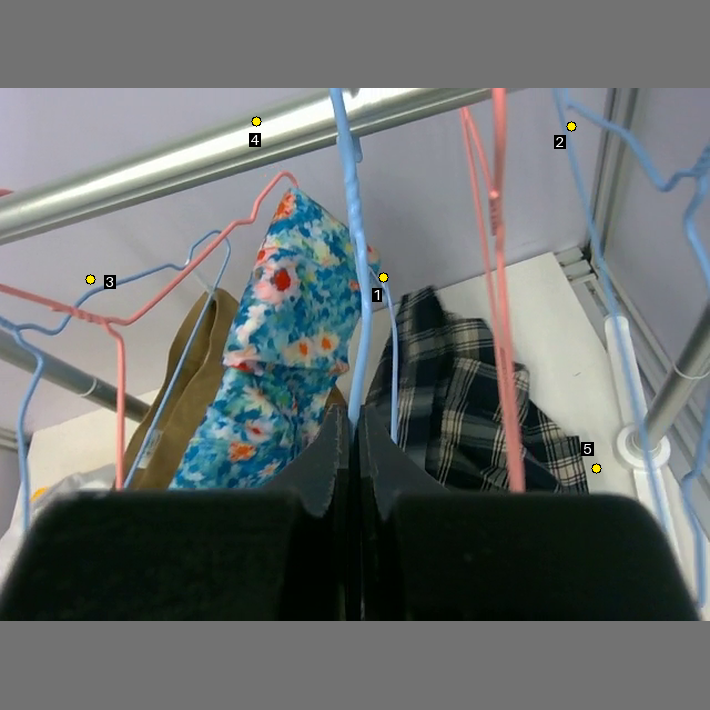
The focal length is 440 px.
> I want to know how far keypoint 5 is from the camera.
542 mm
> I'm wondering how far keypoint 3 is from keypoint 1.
422 mm
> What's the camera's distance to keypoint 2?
522 mm
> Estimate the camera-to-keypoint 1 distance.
697 mm
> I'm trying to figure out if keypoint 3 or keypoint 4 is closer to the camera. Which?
keypoint 4
